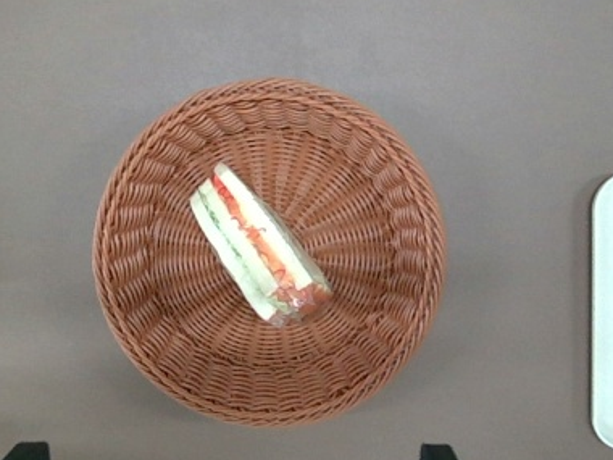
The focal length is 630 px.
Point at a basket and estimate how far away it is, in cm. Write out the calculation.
Pixel: (155, 325)
Edge pixels: (92, 252), (444, 252)
Size in the image = 444 - 92 = 352 px
Actual size ≈ 29.2 cm
Distance = focal length * actual size / size in the image = 630 * 29.2 / 352 = 52.3 cm
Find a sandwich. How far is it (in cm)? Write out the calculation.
Pixel: (257, 249)
Edge pixels: (226, 265), (280, 224)
Size in the image = sqrt((280 - 226)^2 + (265 - 224)^2) = 68 px
Actual size ≈ 5.3 cm
Distance = focal length * actual size / size in the image = 630 * 5.3 / 68 = 49.1 cm
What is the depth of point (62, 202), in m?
0.57
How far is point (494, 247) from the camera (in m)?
0.57
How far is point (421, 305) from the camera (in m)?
0.52
